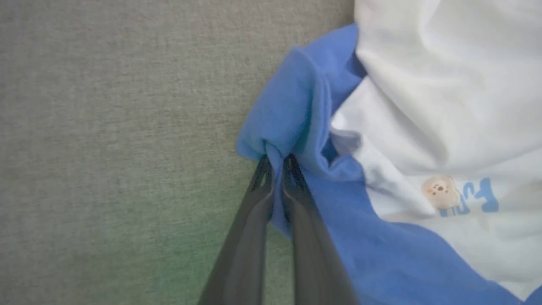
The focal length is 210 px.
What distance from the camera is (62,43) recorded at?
0.105m

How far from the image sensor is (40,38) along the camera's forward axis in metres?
0.104

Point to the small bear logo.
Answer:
(441, 192)

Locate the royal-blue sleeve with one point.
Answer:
[292, 105]
